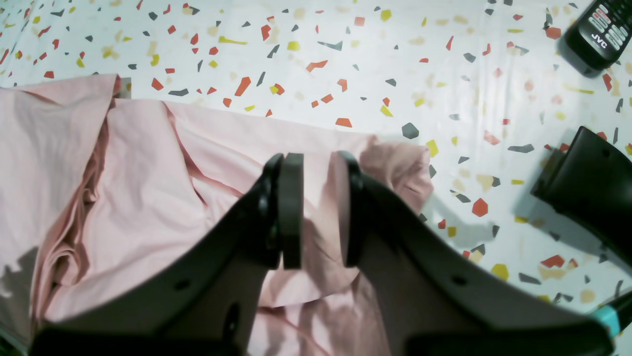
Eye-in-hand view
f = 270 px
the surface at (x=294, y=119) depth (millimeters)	235
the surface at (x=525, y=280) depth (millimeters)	212
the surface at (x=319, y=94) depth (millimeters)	238
